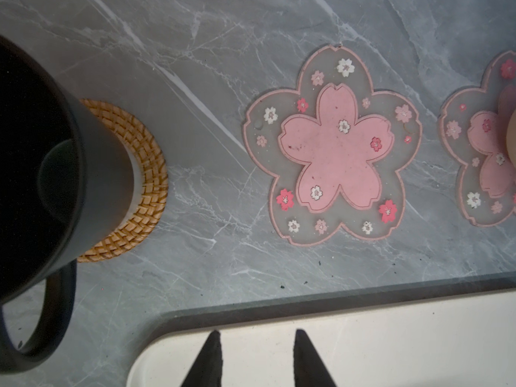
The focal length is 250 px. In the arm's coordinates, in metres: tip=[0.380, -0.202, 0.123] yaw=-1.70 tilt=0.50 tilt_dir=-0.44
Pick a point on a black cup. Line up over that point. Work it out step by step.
Black cup: pixel (22, 174)
Going straight down, the gripper lands at: (232, 270)
Gap right in the image ≈ -0.133 m
Gap up in the image ≈ 0.067 m
Image right, in the arm's axes = (cos(yaw), sin(yaw)) = (cos(-1.70), sin(-1.70)) = (-0.129, -0.992)
Image up, in the arm's axes = (-sin(yaw), cos(yaw)) = (0.992, -0.129)
Move = gap right × image right + gap up × image up = -0.133 × (-0.129, -0.992) + 0.067 × (0.992, -0.129) = (0.084, 0.123) m
New position = tip + move = (0.380, -0.202) + (0.084, 0.123) = (0.464, -0.079) m
Distance to move = √(0.084² + 0.123²) = 0.149 m
Lined up before the move (within 0.02 m)? 0.149 ≥ 0.02, so no
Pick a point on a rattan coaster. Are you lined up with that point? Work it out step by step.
Rattan coaster: pixel (135, 136)
Going straight down, the gripper lands at: (232, 270)
Gap right in the image ≈ -0.071 m
Gap up in the image ≈ 0.096 m
Image right, in the arm's axes = (cos(yaw), sin(yaw)) = (cos(-1.70), sin(-1.70)) = (-0.129, -0.992)
Image up, in the arm's axes = (-sin(yaw), cos(yaw)) = (0.992, -0.129)
Move = gap right × image right + gap up × image up = -0.071 × (-0.129, -0.992) + 0.096 × (0.992, -0.129) = (0.104, 0.058) m
New position = tip + move = (0.380, -0.202) + (0.104, 0.058) = (0.484, -0.144) m
Distance to move = √(0.104² + 0.058²) = 0.119 m
Lined up (within 0.02 m)? 0.119 ≥ 0.02, so no
